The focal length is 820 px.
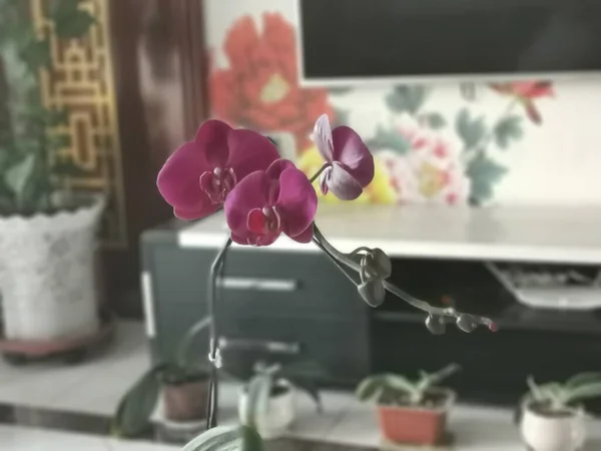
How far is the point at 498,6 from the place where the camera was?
2.10m

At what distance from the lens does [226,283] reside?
2.15m

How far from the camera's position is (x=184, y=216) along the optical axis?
26.6 inches

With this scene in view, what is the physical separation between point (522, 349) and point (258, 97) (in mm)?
1059

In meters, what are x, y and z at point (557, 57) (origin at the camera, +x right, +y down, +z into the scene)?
(0.65, -0.43, 2.09)

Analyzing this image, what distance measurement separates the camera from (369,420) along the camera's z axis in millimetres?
2027

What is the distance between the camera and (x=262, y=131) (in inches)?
97.5

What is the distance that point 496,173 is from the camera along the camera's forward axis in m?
2.30

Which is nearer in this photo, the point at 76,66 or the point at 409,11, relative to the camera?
the point at 409,11

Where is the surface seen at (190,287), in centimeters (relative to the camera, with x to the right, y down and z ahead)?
(-29, 16, 218)

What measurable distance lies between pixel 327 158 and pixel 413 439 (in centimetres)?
133

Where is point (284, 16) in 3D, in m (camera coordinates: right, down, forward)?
(-0.05, -0.61, 2.40)

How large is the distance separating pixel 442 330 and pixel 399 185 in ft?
5.65

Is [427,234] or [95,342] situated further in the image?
[95,342]

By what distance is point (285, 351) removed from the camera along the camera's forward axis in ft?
7.00

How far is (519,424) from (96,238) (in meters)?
1.45

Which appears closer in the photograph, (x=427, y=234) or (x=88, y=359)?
(x=427, y=234)

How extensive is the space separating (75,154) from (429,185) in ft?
3.82

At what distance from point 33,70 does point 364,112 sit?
37.8 inches

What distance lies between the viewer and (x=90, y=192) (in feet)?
8.96

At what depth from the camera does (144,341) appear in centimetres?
264
